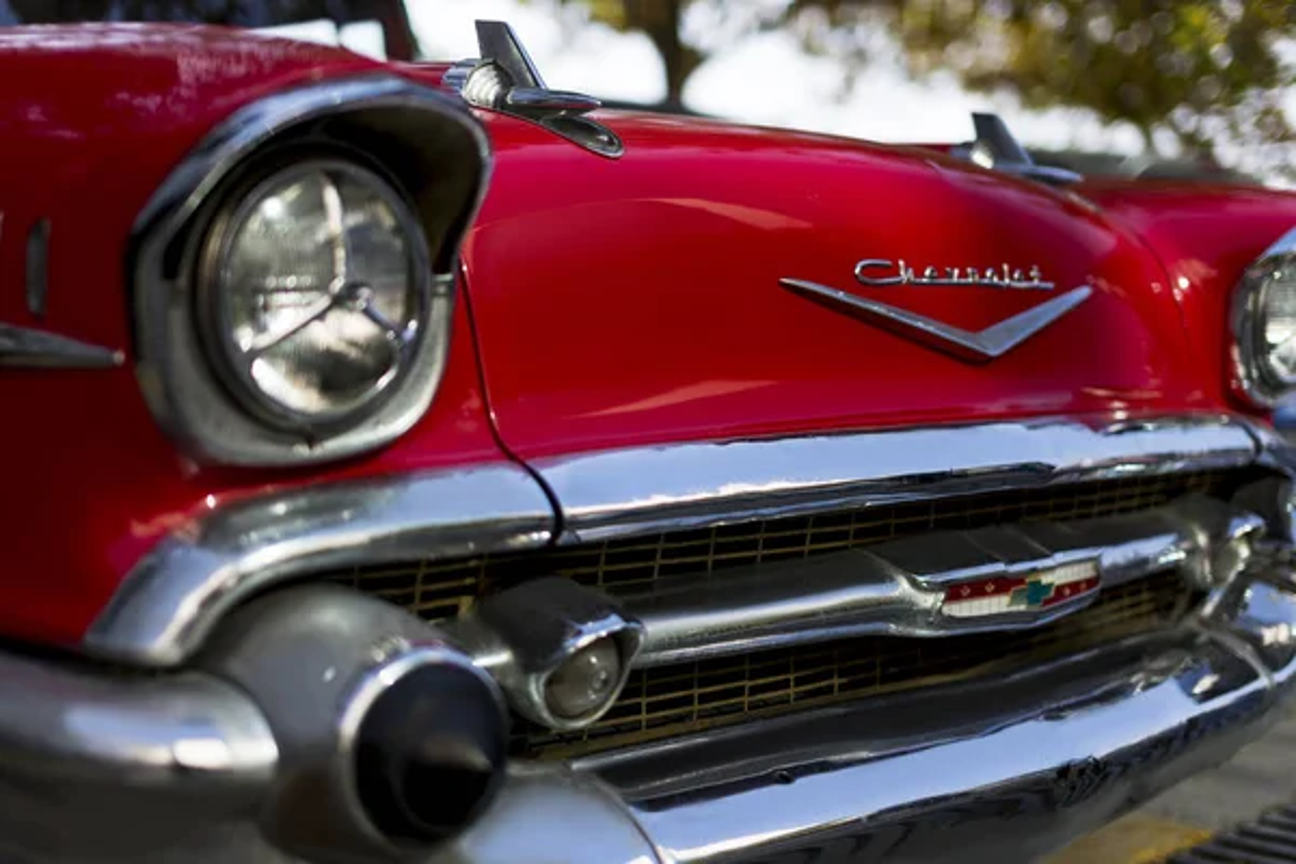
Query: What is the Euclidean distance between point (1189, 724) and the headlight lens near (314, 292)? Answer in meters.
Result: 1.07 m
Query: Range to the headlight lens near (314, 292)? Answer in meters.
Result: 1.73 m
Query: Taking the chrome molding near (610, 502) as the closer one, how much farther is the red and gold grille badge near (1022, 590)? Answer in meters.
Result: 0.36 m
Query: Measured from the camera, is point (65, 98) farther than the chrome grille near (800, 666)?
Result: no
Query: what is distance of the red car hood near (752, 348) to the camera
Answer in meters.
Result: 2.08 m
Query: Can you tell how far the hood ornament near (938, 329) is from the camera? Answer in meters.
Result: 2.22 m
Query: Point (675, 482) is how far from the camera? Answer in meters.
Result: 1.94 m
